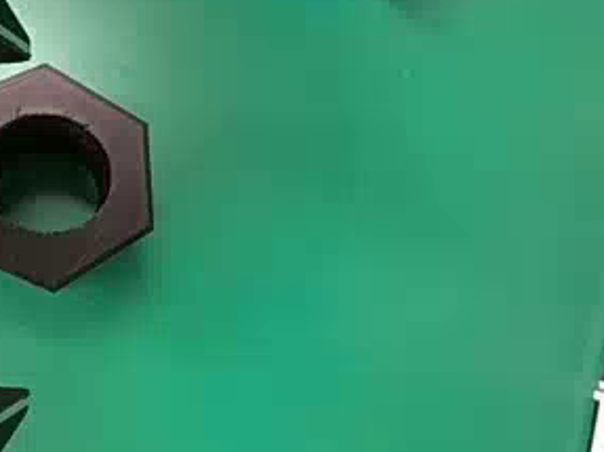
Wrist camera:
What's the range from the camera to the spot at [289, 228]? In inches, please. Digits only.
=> 11.7
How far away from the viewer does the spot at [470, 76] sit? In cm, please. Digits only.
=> 40.0
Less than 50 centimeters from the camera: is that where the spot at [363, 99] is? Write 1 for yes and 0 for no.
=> 1
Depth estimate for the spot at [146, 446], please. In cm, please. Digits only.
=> 23.5
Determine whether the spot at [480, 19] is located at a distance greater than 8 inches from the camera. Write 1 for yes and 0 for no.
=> 1
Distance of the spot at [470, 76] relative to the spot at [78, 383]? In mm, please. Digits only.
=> 374
